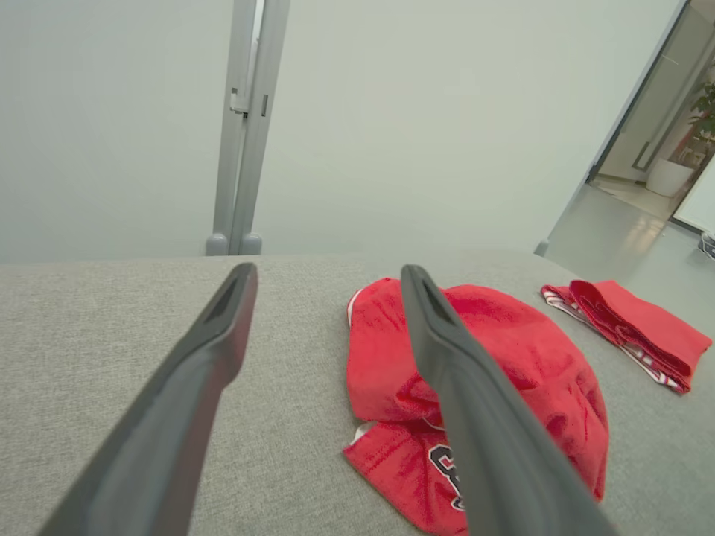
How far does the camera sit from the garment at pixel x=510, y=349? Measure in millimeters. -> 207 millimeters
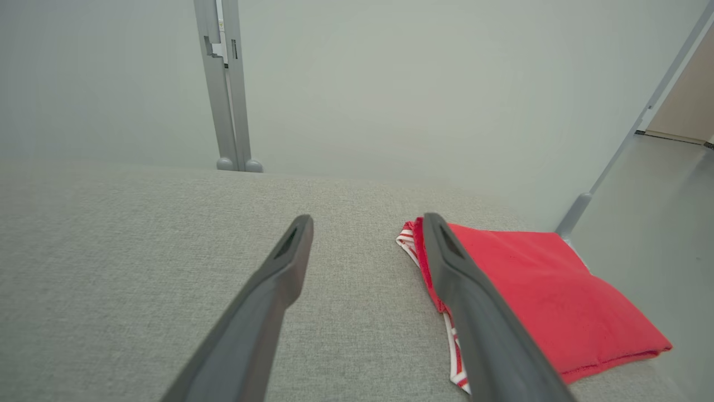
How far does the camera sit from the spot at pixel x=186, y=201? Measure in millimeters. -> 307 millimeters
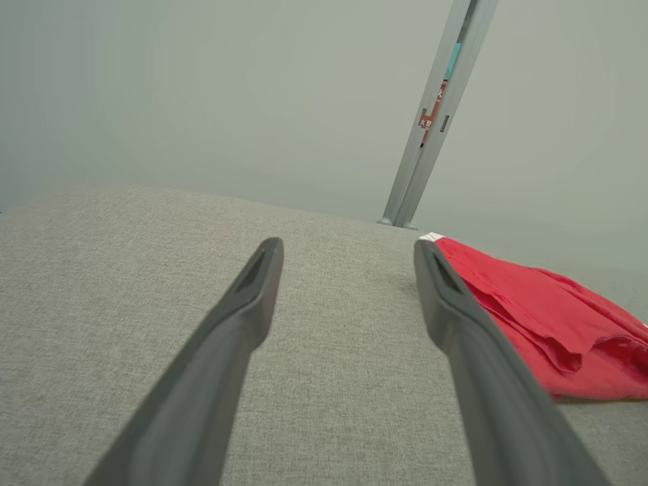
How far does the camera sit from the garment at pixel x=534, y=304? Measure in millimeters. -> 260 millimeters
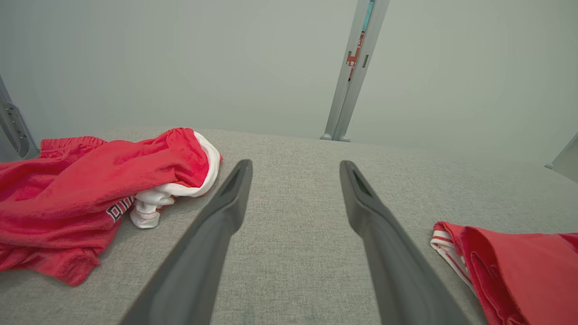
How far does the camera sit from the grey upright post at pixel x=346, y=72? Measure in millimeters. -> 636 millimeters
